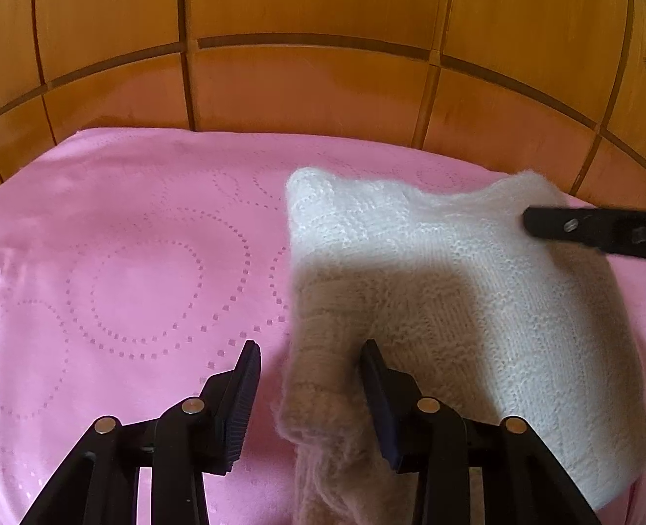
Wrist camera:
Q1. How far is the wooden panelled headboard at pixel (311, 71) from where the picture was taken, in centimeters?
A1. Somewhere near 38.0cm.

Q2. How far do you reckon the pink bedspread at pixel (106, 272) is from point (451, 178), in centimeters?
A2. Best guess: 41.5cm.

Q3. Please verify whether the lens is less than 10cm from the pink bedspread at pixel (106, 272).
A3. no

